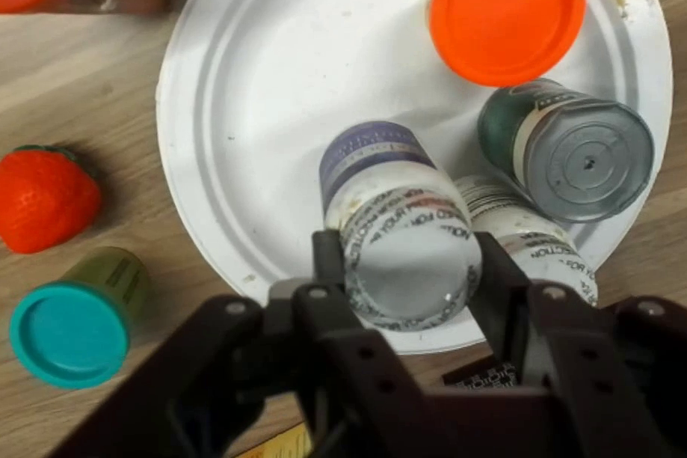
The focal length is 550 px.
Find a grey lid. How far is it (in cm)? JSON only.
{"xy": [589, 153], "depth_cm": 19.2}
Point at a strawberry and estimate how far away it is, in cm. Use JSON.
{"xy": [44, 202], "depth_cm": 23.1}
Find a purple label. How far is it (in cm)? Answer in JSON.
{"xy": [377, 142], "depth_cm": 18.6}
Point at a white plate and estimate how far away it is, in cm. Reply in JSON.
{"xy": [303, 58], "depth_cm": 24.5}
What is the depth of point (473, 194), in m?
0.237
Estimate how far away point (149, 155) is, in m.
0.265
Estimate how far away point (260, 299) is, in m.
0.266
